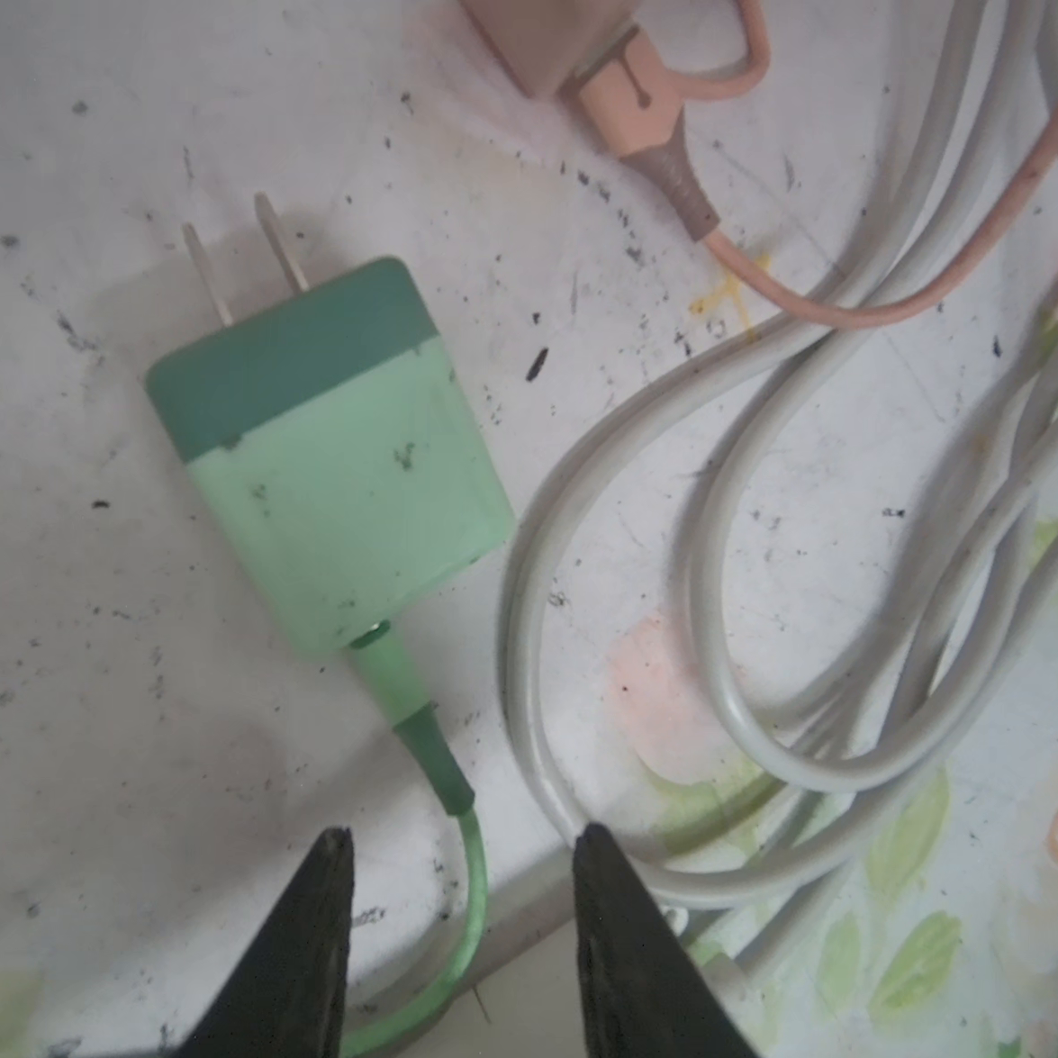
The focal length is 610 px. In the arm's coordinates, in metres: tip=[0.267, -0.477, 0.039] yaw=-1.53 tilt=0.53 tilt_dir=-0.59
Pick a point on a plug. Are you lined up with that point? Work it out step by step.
Plug: pixel (317, 418)
Going straight down, the gripper lands at: (439, 811)
Error right in the picture ≈ -0.022 m
Error up in the picture ≈ 0.065 m
Picture right, in the arm's axes = (cos(yaw), sin(yaw)) = (cos(-1.53), sin(-1.53)) = (0.041, -0.999)
Picture up, in the arm's axes = (-sin(yaw), cos(yaw)) = (0.999, 0.041)
Move = error right × picture right + error up × picture up = -0.022 × (0.041, -0.999) + 0.065 × (0.999, 0.041) = (0.064, 0.025) m
Target = tip + move = (0.267, -0.477) + (0.064, 0.025) = (0.331, -0.452) m
Length of the move = √(0.064² + 0.025²) = 0.069 m
Lined up (within 0.02 m)? 0.069 ≥ 0.02, so no
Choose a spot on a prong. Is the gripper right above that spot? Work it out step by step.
Prong: pixel (263, 204)
Going straight down, the gripper lands at: (439, 811)
Error right in the picture ≈ -0.029 m
Error up in the picture ≈ 0.102 m
Picture right, in the arm's axes = (cos(yaw), sin(yaw)) = (cos(-1.53), sin(-1.53)) = (0.041, -0.999)
Picture up, in the arm's axes = (-sin(yaw), cos(yaw)) = (0.999, 0.041)
Move = error right × picture right + error up × picture up = -0.029 × (0.041, -0.999) + 0.102 × (0.999, 0.041) = (0.101, 0.033) m
Target = tip + move = (0.267, -0.477) + (0.101, 0.033) = (0.368, -0.444) m
Length of the move = √(0.101² + 0.033²) = 0.106 m
Lined up (within 0.02 m)? 0.106 ≥ 0.02, so no
